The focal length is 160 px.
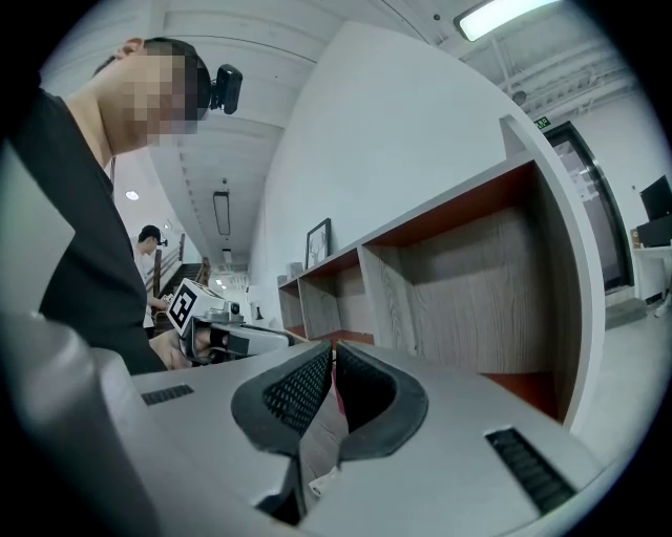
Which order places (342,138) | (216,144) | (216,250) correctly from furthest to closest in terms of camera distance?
(216,250)
(216,144)
(342,138)

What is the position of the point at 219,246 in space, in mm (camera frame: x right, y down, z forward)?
(-3021, -465, 3603)

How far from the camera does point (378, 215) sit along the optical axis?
39.0 centimetres

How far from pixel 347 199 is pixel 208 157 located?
2.08 meters

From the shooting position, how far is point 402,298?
0.937 feet

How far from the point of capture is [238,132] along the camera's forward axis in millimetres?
1225

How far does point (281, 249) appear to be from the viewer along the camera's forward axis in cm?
115.7

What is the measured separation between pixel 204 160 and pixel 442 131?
2.37 m

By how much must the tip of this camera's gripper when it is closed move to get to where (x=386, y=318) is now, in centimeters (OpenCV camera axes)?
(9.3, 3.7, 14.5)

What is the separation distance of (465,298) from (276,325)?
5.043ft

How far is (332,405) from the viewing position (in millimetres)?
535

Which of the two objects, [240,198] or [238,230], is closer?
[240,198]

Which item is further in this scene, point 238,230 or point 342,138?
point 238,230

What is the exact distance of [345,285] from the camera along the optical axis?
52.1 centimetres

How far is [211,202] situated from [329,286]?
276.0cm

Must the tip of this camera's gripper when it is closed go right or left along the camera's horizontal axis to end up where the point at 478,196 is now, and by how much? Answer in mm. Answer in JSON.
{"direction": "right", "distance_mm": 169}

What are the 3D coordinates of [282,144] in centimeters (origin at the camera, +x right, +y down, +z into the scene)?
(-50.9, -116.7, 127.6)

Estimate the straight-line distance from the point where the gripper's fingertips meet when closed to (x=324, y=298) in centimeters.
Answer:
44.2

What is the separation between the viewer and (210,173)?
159.2 cm

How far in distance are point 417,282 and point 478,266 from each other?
0.12 m

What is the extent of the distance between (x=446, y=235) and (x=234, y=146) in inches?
85.49

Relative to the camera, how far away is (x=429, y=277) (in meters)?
0.29

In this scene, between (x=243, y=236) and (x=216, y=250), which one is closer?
(x=243, y=236)

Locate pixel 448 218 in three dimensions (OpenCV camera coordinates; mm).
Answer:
(162, -66, 194)

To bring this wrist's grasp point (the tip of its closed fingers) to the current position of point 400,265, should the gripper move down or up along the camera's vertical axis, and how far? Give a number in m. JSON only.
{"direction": "up", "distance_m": 0.051}

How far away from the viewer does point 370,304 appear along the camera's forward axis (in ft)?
0.81

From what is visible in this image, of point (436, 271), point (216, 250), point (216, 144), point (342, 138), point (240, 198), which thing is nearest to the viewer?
point (436, 271)
